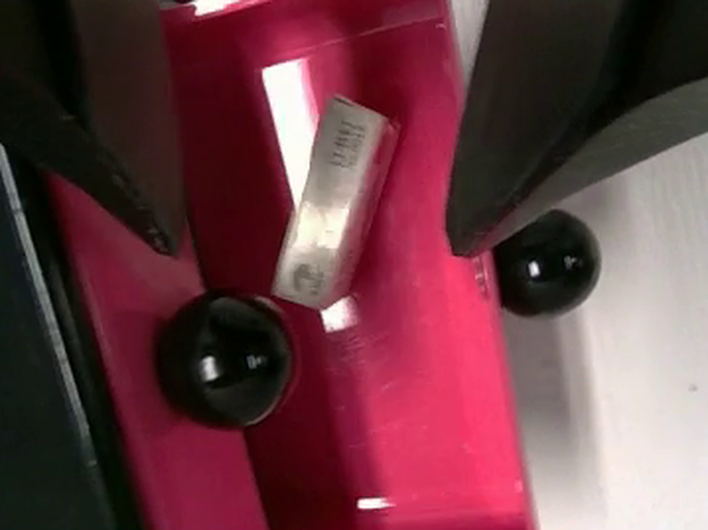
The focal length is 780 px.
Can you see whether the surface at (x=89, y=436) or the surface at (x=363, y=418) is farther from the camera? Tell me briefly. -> The surface at (x=363, y=418) is the more distant one.
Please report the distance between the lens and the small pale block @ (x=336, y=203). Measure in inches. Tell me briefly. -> Roughly 7.9 in.
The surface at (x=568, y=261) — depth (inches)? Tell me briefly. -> About 7.9 in.
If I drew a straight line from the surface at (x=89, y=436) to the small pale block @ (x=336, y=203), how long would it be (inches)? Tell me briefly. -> About 3.6 in.
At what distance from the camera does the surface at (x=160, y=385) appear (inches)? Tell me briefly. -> 6.1 in, roughly.
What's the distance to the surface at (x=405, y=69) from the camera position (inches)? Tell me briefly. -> Maybe 8.3 in.
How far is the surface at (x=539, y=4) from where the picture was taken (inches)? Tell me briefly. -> About 4.0 in from the camera.
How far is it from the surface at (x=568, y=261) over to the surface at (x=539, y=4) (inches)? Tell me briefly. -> Looks like 4.3 in.
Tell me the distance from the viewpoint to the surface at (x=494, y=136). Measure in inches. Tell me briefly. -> The depth is 4.8 in.
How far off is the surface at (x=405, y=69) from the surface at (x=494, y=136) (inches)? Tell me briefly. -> My estimate is 3.7 in.
